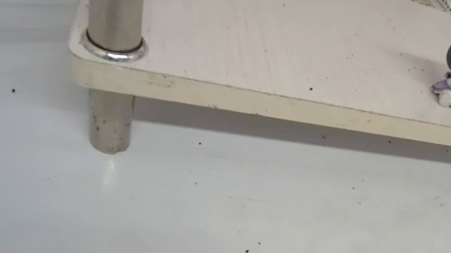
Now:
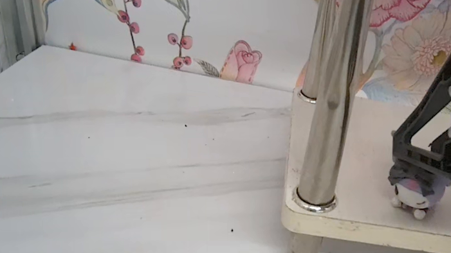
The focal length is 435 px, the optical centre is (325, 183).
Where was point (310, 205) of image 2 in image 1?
[106, 52]
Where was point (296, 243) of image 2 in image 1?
[98, 105]
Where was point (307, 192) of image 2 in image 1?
[100, 34]
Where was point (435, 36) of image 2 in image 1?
out of view
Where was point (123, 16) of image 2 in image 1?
out of view
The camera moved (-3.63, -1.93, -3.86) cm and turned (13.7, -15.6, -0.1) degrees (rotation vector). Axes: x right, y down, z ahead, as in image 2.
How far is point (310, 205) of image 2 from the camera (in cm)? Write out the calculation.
In image 1: (106, 52)
Lens distortion: small, but non-square pixels can throw off triangulation
Depth ≈ 28.7 cm
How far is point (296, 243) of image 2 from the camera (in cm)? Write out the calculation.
In image 1: (98, 105)
Lens distortion: small, but non-square pixels can throw off triangulation
Depth ≈ 30.9 cm
